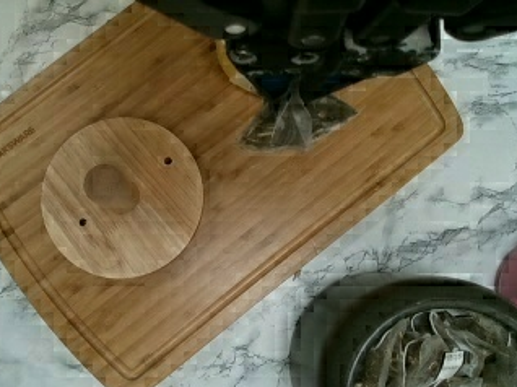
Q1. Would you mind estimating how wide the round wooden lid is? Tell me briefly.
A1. The round wooden lid: about 14.2 cm.

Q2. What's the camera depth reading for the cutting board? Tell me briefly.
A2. 48.6 cm.

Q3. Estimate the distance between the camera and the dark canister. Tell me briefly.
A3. 34.5 cm, roughly.

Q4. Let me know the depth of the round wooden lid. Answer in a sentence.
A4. Its depth is about 38.2 cm.

